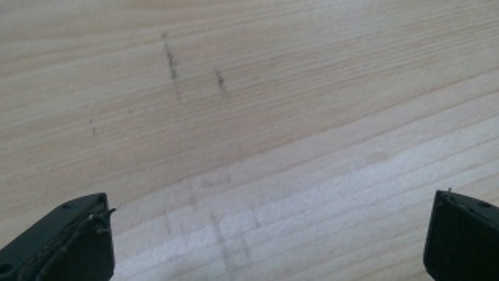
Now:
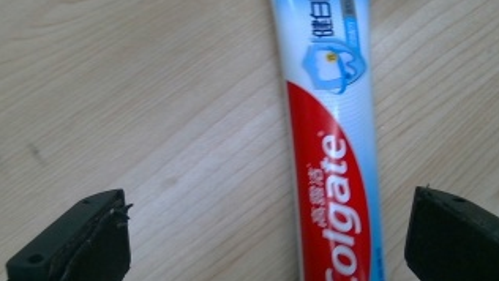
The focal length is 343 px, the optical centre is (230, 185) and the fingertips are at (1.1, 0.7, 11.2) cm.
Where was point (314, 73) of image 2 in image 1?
out of view
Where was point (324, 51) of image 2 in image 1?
out of view
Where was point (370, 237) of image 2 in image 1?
out of view
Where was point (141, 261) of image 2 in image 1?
[319, 240]
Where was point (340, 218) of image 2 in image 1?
out of view
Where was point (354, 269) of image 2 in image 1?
out of view
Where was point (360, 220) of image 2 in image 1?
out of view
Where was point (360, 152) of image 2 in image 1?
out of view
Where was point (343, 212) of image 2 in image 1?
out of view
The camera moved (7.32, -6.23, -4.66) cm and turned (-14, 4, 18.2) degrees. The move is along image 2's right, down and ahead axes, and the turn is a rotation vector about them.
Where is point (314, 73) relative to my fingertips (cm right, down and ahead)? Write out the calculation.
Same point in image 1: out of view, so can't triangulate
Depth by eye: about 15.8 cm
Right of the camera = (x - centre x) * depth / focal length = (314 - 230) * 15.8 / 343 = 3.9 cm
Down from the camera = (y - centre y) * depth / focal length = (73 - 185) * 15.8 / 343 = -5.2 cm
Offset = (right, down, depth) - fingertips = (3.9, -5.2, 15.8) - (1.1, 0.7, 11.2) = (2.8, -5.9, 4.6) cm
If I closed now, would that point be between the fingertips? no
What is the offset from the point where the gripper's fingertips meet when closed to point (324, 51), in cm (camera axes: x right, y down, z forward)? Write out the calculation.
Same point in image 1: out of view, so can't triangulate
Depth by eye: about 16.0 cm
Right of the camera = (x - centre x) * depth / focal length = (324 - 230) * 16.0 / 343 = 4.4 cm
Down from the camera = (y - centre y) * depth / focal length = (51 - 185) * 16.0 / 343 = -6.3 cm
Offset = (right, down, depth) - fingertips = (4.4, -6.3, 16.0) - (1.1, 0.7, 11.2) = (3.3, -7.0, 4.8) cm
If I closed now, would that point be between the fingertips? no
